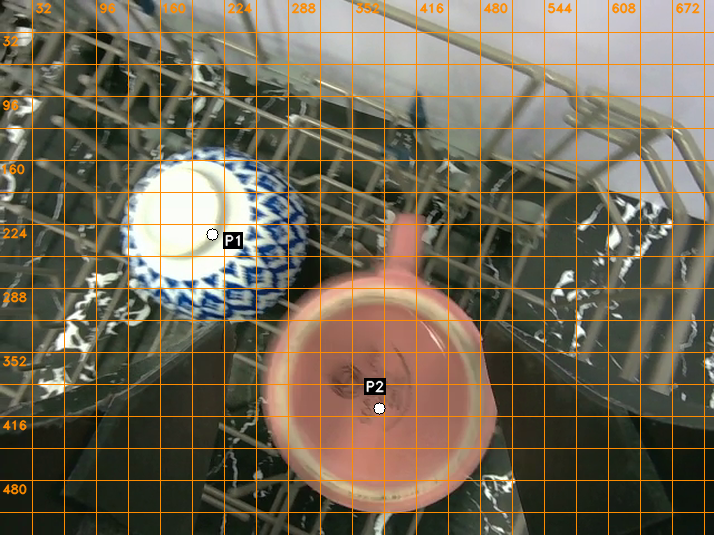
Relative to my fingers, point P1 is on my left.
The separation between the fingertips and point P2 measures three centimetres.
